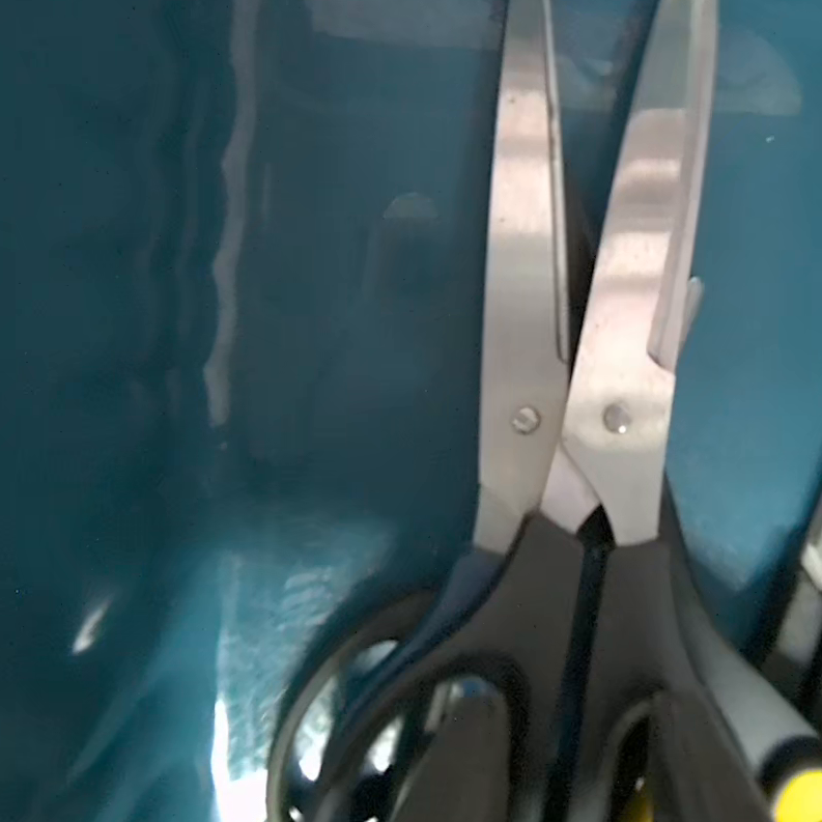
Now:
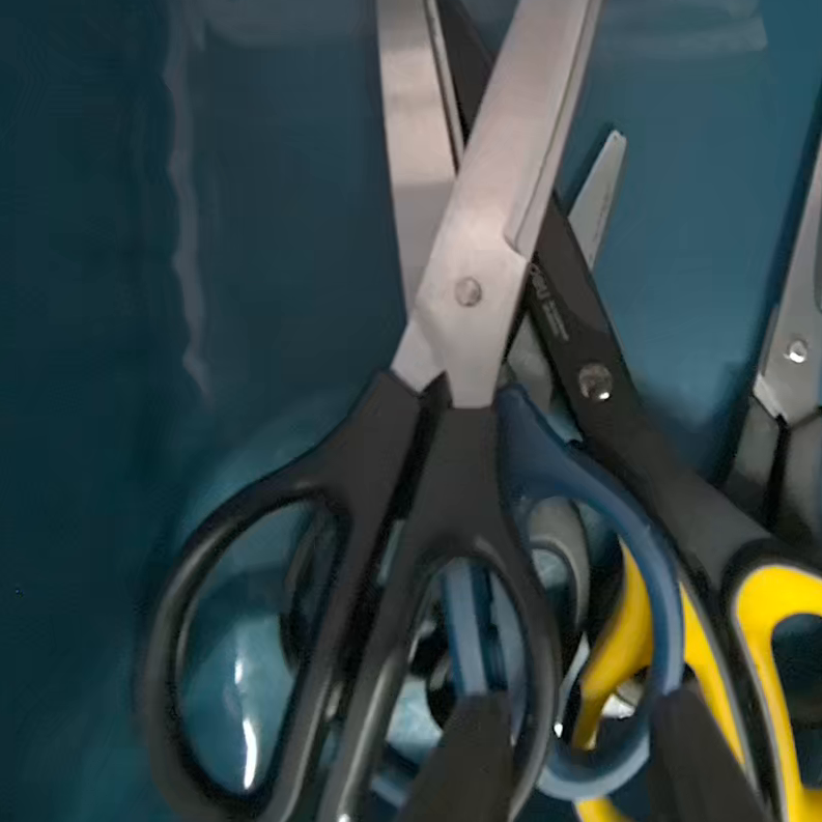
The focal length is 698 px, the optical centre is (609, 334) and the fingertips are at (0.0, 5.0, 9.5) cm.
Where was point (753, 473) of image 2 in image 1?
[795, 651]
